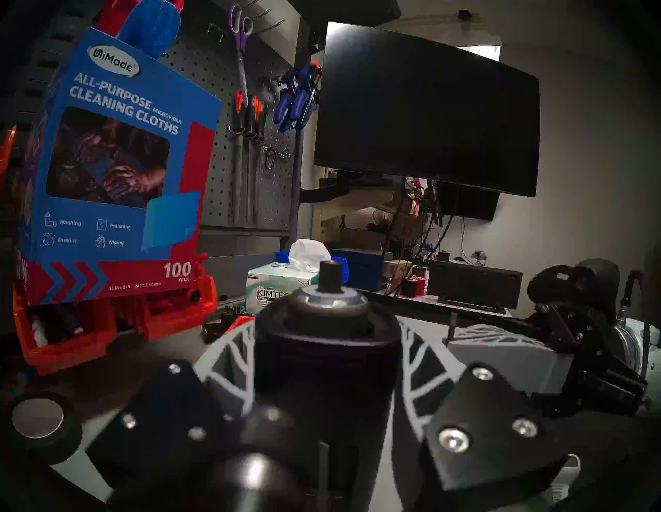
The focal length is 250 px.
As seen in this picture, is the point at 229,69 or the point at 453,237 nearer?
the point at 229,69

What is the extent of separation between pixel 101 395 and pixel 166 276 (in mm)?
198

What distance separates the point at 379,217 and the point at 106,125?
1961 millimetres

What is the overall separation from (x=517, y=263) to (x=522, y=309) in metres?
0.409

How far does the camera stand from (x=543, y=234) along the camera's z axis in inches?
74.53

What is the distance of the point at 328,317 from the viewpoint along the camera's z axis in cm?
8.5

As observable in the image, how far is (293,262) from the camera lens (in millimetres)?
460

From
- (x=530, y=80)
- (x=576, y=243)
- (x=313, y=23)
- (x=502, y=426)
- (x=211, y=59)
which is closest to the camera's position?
(x=502, y=426)

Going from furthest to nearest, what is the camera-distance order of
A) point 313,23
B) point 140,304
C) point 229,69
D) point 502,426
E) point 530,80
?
point 313,23 > point 530,80 > point 229,69 > point 140,304 > point 502,426

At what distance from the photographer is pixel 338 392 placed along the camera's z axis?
0.081 meters

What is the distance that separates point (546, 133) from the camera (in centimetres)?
180.4

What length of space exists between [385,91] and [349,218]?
2.947ft

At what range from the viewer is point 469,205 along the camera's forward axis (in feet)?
6.604

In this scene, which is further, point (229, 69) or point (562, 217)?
point (562, 217)

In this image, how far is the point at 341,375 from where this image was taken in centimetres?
8.0

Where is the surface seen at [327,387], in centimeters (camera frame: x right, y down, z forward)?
(-0.1, 4.3, 8.0)

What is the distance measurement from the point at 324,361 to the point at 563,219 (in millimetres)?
2661

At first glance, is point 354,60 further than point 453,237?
No

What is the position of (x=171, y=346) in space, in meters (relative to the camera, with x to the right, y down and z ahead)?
(-0.291, 0.165, 0.429)

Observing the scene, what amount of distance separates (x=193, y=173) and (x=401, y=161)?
46.2cm

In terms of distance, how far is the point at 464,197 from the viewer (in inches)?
78.68

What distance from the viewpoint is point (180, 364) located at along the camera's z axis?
0.237ft

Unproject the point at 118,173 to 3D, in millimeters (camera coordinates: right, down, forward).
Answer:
(-190, -75, 195)
